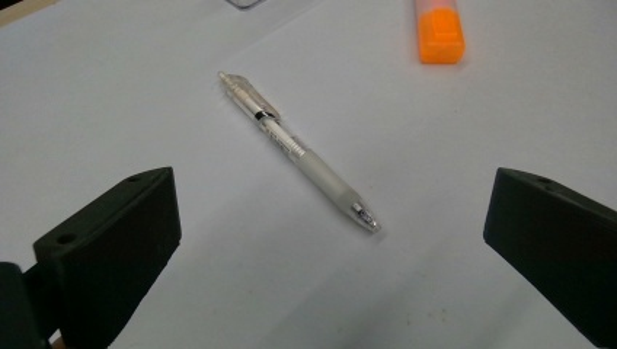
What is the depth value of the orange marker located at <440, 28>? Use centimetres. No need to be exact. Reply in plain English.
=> From where the picture was taken, the orange marker located at <440, 28> is about 20 centimetres away.
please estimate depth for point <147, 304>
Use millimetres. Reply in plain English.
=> The range from the camera to point <147, 304> is 146 millimetres.
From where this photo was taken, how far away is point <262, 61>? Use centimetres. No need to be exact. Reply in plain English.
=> From the lens, point <262, 61> is about 23 centimetres away.
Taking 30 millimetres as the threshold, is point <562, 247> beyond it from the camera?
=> Yes
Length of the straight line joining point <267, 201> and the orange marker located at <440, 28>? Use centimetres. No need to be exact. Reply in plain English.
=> The straight-line distance between point <267, 201> and the orange marker located at <440, 28> is 15 centimetres.
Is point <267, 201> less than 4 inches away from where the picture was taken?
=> No
